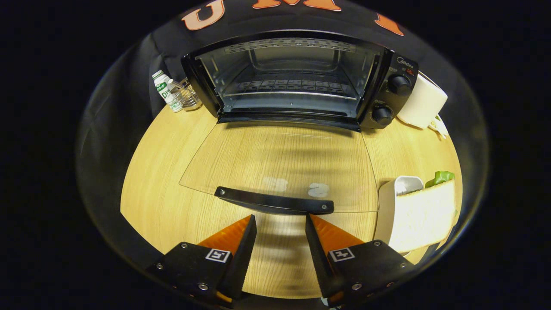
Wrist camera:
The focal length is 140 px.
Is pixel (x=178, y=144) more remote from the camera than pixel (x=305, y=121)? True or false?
true

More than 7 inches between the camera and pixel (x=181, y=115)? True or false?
true

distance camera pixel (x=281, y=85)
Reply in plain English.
Somewhere near 10.1 inches.

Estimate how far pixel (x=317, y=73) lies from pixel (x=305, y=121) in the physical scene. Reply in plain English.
The distance is about 7.3 inches.

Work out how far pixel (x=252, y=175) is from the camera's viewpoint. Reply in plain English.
Roughly 8.1 inches.

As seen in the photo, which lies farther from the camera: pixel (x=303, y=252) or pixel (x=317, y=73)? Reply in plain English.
Pixel (x=317, y=73), it's more distant.

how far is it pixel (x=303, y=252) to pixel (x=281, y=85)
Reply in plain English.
About 13.3 inches apart.

